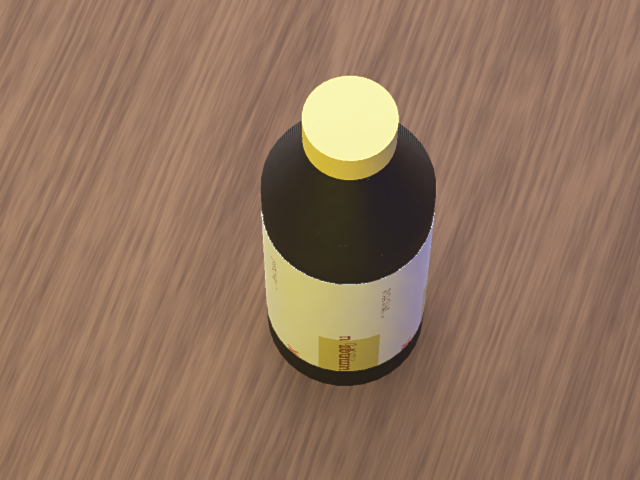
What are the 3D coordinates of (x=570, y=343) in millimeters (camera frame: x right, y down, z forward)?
(93, 38, 811)

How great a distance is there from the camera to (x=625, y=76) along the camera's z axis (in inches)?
33.84

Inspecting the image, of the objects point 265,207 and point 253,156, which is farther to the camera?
point 253,156

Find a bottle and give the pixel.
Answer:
(347, 235)

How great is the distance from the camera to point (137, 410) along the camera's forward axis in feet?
2.62

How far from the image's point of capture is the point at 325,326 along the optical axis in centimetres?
75.5

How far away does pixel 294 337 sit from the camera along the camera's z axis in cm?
77.9

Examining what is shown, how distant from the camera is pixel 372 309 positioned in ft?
2.44

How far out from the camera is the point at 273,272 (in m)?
0.75

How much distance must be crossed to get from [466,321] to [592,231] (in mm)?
62

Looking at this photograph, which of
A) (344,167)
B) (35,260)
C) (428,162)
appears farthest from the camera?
(35,260)

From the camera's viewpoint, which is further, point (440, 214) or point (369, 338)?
point (440, 214)

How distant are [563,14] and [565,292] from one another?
0.12 metres

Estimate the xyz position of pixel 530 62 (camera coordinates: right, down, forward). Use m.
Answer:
(0.083, -0.070, 0.862)

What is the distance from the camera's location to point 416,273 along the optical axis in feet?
2.43

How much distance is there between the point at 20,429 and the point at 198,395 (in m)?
0.07

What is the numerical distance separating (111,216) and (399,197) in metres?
0.17

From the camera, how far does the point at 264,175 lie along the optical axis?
2.358 feet
